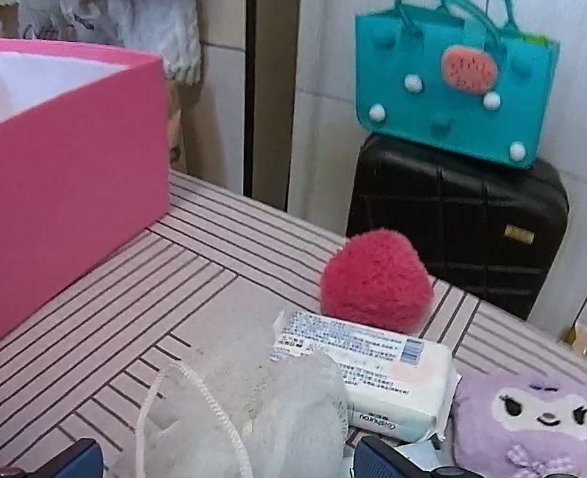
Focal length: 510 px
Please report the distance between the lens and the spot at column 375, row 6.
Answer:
It's 0.880 meters away.
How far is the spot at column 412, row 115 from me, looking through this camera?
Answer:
Its depth is about 0.779 meters.
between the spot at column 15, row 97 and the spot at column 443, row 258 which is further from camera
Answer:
My answer is the spot at column 443, row 258.
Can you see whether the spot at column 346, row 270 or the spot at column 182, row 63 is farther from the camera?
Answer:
It would be the spot at column 182, row 63.
